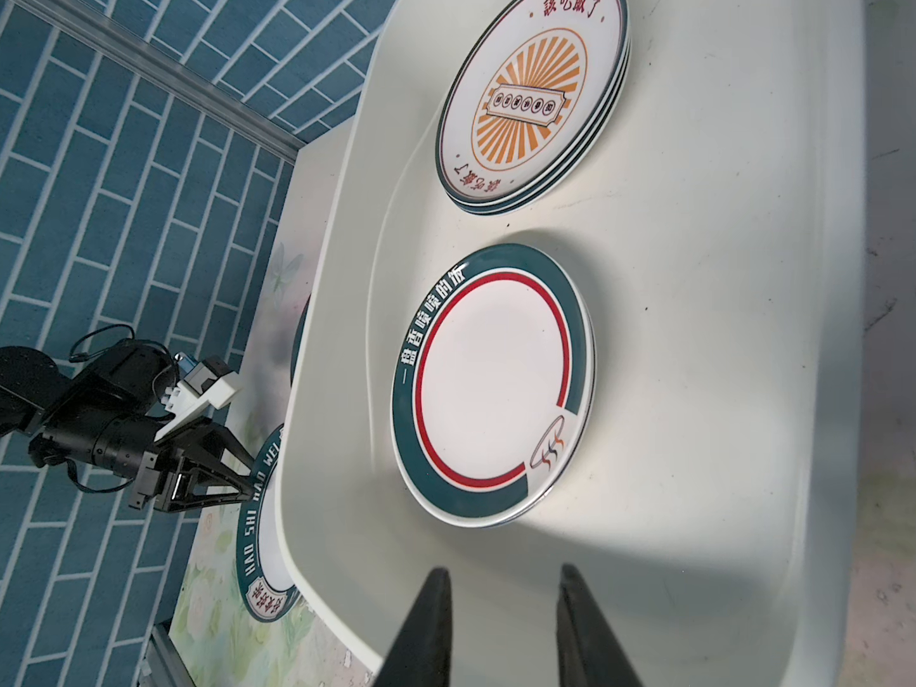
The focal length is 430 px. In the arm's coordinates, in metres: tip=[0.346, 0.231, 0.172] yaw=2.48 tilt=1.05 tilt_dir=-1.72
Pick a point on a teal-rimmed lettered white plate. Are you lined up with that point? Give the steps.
Teal-rimmed lettered white plate: at (496, 359)
Spot straight below the gripper: (698, 557)
Error right in the image: about -0.110 m
Error up in the image: about 0.115 m
Image right, in the arm's axes = (cos(yaw), sin(yaw)) = (cos(2.48), sin(2.48)) = (-0.789, 0.614)
Image up, in the arm's axes = (-sin(yaw), cos(yaw)) = (-0.614, -0.789)
Move = error right * image right + error up * image up = -0.110 * (-0.789, 0.614) + 0.115 * (-0.614, -0.789) = (0.016, -0.158) m
Goal = tip + move = (0.346, 0.231) + (0.016, -0.158) = (0.362, 0.073) m
Length of the move = sqrt(0.016^2 + (-0.158)^2) = 0.159 m
Lined up (within 0.02 m)? 0.159 >= 0.02, so no
